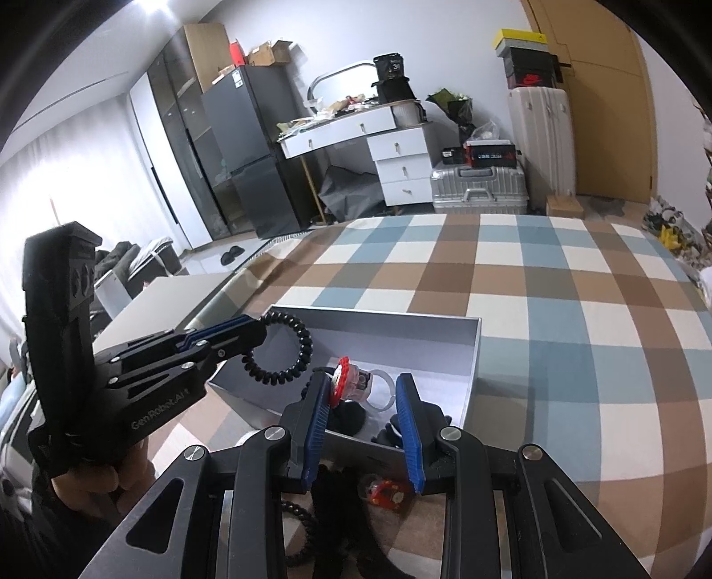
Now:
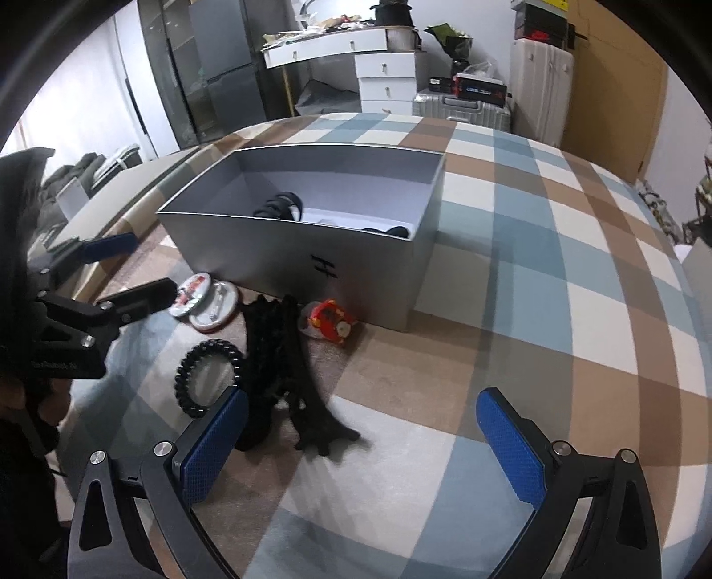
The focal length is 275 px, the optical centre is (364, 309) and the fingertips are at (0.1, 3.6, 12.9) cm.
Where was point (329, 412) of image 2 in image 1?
[389, 561]
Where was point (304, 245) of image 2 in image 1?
[361, 451]
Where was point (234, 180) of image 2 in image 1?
[278, 334]
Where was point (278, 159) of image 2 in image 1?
[320, 319]
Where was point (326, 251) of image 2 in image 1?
[381, 458]
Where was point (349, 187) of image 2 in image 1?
[393, 347]
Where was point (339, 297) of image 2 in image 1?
[393, 474]
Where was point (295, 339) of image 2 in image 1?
[357, 506]
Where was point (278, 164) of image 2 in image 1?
[320, 323]
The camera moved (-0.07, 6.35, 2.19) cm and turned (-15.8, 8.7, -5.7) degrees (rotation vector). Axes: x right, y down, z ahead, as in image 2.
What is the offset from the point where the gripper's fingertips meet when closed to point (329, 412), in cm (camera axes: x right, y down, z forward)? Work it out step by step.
Same point in image 1: (389, 561)
Lens distortion: too large to triangulate
Depth by eye ≈ 11.9 cm
Right of the camera ≈ -1.6 cm
Down from the camera ≈ 4.7 cm
Offset = (right, down, depth) − fingertips = (-1.6, 4.7, 11.9) − (0.1, 3.6, 12.9) = (-1.7, 1.1, -1.0) cm
Between the fingers? yes
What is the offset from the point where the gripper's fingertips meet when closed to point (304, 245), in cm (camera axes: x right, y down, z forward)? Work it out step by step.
Same point in image 1: (361, 451)
Lens distortion: too large to triangulate
Depth by eye ≈ 12.2 cm
Right of the camera ≈ -2.8 cm
Down from the camera ≈ -3.0 cm
Offset = (right, down, depth) − fingertips = (-2.8, -3.0, 12.2) − (0.1, 3.6, 12.9) = (-2.9, -6.6, -0.7) cm
Between the fingers? no
